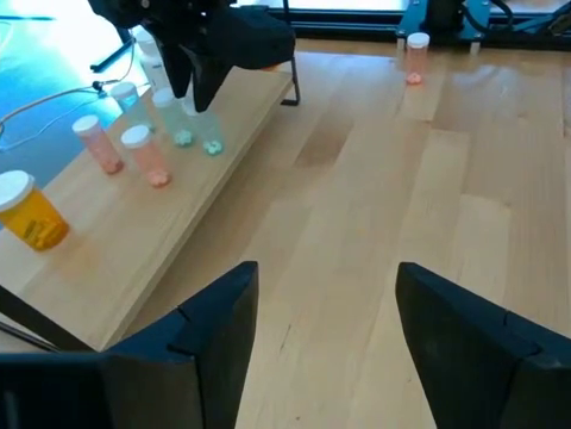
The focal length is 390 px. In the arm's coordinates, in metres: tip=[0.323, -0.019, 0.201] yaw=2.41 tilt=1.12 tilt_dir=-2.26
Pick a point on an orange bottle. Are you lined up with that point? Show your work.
Orange bottle: pixel (23, 211)
Where the gripper would land if lowered vertically: below the image
Gap right in the image ~ -0.258 m
Gap up in the image ~ 0.175 m
Image right, in the arm's axes = (cos(yaw), sin(yaw)) = (cos(2.41), sin(2.41)) = (-0.744, 0.668)
Image up, in the arm's axes = (-sin(yaw), cos(yaw)) = (-0.668, -0.744)
Move = gap right * image right + gap up * image up = -0.258 * (-0.744, 0.668) + 0.175 * (-0.668, -0.744) = (0.075, -0.303) m
Target = tip + move = (0.323, -0.019) + (0.075, -0.303) = (0.398, -0.322) m
Distance to move = sqrt(0.075**2 + (-0.303)**2) = 0.312 m
Lined up (within 0.02 m)? 0.312 >= 0.02, so no
